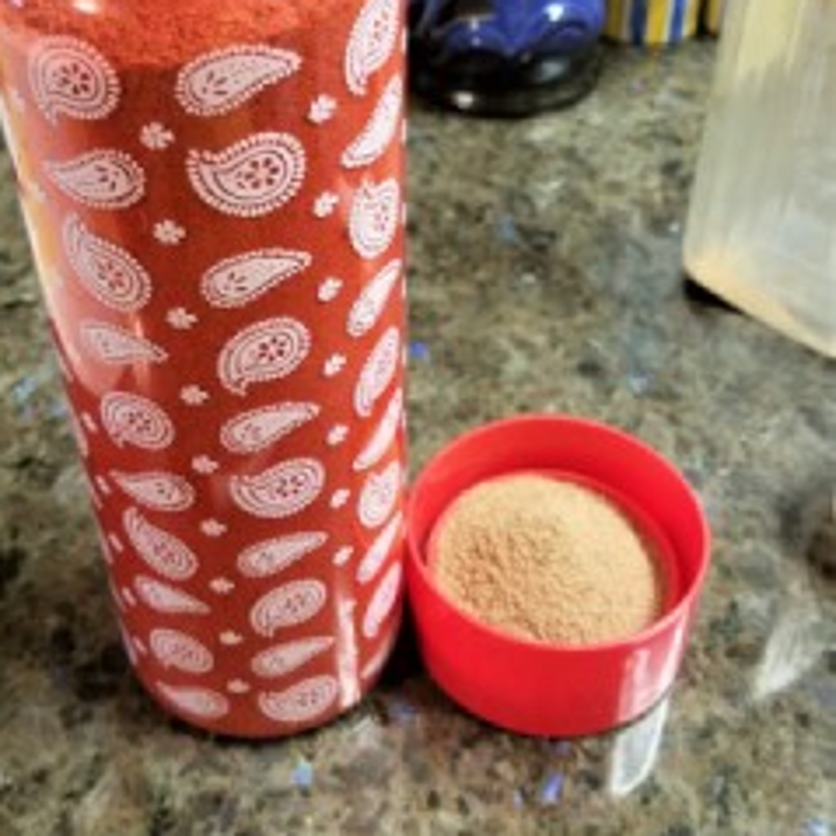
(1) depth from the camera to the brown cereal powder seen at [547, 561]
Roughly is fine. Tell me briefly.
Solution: About 456 millimetres from the camera.
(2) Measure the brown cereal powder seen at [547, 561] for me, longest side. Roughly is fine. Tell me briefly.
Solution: Maybe 56 millimetres.
